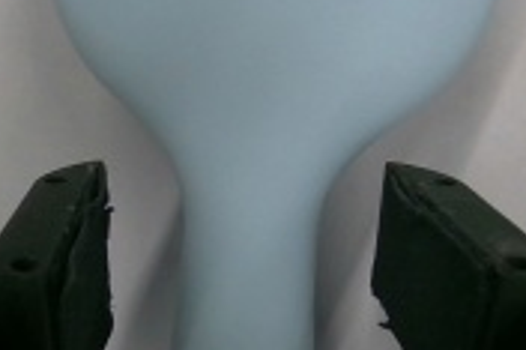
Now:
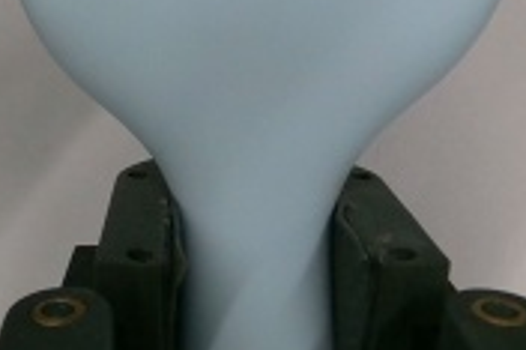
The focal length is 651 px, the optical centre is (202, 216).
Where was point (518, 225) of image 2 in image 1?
out of view
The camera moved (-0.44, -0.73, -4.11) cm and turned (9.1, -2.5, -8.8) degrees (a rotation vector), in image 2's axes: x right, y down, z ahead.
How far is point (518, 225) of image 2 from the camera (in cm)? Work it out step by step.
Match in image 1: out of view, so can't triangulate
Estimated depth ~ 17.0 cm
